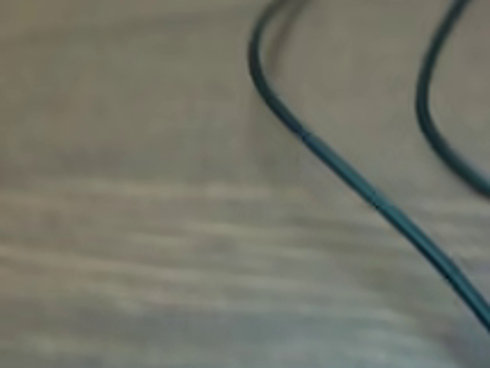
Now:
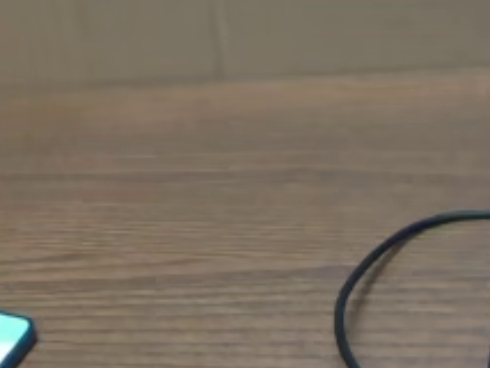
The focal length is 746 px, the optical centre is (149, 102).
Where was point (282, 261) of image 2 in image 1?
[198, 3]
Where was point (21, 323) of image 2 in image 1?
out of view
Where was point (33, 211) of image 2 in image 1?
out of view
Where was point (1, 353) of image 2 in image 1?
out of view
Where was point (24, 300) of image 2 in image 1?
out of view
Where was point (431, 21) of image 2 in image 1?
out of view
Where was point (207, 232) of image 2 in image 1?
out of view
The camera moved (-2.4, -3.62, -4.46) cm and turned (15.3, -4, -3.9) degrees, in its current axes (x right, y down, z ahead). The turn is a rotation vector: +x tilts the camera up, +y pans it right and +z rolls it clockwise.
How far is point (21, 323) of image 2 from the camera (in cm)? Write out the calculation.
Match in image 1: out of view, so can't triangulate
Depth ≈ 39.3 cm
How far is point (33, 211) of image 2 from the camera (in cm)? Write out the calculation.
Match in image 1: out of view, so can't triangulate
Depth ≈ 51.4 cm
